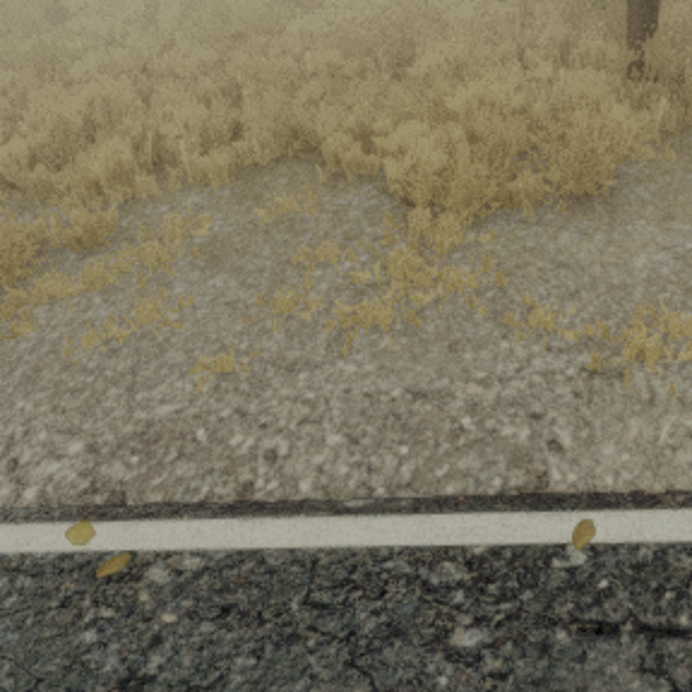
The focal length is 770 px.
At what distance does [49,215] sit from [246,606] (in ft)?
14.7

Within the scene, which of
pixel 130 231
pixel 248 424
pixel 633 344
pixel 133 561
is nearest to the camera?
pixel 133 561

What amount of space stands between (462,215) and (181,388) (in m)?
2.28

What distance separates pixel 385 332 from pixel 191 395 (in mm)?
1225

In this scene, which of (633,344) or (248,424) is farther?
(248,424)

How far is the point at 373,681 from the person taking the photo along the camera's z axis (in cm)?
322

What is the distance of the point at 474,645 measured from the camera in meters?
3.23

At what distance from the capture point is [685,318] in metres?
4.47

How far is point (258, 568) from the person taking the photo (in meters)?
3.72

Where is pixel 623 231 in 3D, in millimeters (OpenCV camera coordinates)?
(1946, -798, 5164)

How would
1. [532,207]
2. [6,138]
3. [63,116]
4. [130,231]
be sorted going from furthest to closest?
[6,138] > [63,116] > [130,231] > [532,207]

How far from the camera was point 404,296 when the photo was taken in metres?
5.13

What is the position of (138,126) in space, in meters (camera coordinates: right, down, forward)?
(-2.05, -2.21, 7.60)

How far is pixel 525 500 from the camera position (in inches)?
147

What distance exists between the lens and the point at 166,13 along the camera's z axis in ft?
33.4

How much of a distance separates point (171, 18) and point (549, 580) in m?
8.90

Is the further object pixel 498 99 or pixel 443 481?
pixel 498 99

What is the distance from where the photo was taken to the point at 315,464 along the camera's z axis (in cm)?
425

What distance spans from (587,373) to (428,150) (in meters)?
2.23

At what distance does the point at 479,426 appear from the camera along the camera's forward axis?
166 inches

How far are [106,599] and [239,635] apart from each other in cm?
67

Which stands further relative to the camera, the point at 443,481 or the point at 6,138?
the point at 6,138

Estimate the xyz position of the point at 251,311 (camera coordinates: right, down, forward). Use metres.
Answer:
(-0.62, -0.27, 5.34)
